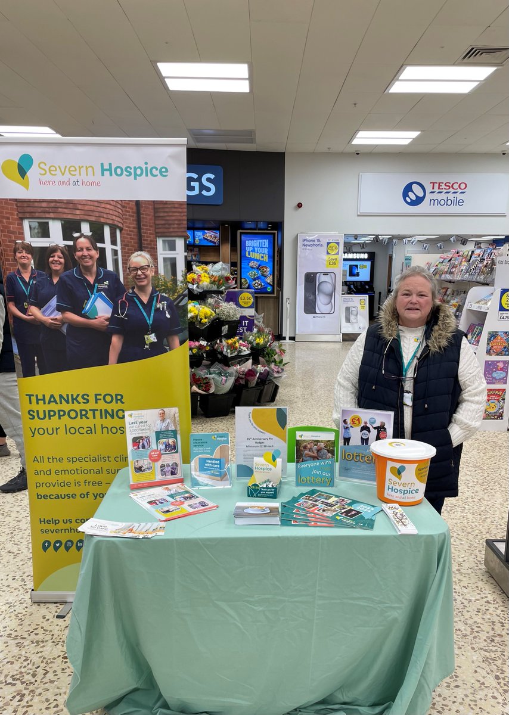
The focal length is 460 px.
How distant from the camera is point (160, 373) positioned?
2.09 metres

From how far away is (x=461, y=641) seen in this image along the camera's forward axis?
81.5 inches

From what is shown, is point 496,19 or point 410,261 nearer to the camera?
point 496,19

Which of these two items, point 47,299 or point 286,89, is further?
point 286,89

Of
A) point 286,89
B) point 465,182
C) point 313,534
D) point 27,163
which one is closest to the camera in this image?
point 313,534

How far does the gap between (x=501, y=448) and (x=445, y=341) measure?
2870mm

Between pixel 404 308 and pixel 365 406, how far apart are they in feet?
1.61

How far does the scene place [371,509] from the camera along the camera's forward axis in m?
1.58

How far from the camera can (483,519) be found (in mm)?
3061

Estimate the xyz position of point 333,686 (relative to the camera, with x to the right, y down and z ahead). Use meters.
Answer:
(0.27, 1.10, 1.55)

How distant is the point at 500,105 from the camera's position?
6.86m

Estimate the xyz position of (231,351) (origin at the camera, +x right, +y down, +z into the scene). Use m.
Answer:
(-0.25, -0.06, 5.01)

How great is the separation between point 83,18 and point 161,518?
5.12 meters

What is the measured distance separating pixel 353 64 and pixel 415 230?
201 inches

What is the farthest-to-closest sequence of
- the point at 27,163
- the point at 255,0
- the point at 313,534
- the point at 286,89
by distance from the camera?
the point at 286,89 → the point at 255,0 → the point at 27,163 → the point at 313,534

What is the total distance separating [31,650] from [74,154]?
2153 millimetres

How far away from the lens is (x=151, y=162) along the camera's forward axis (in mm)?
1960

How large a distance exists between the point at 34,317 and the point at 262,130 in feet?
24.1

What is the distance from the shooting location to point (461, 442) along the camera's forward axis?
2.09m

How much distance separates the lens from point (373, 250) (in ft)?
57.1

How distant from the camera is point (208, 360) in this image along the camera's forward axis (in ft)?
16.9

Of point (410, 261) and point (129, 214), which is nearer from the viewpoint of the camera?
point (129, 214)

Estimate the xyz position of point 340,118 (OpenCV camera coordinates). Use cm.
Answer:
(139, -387, 745)
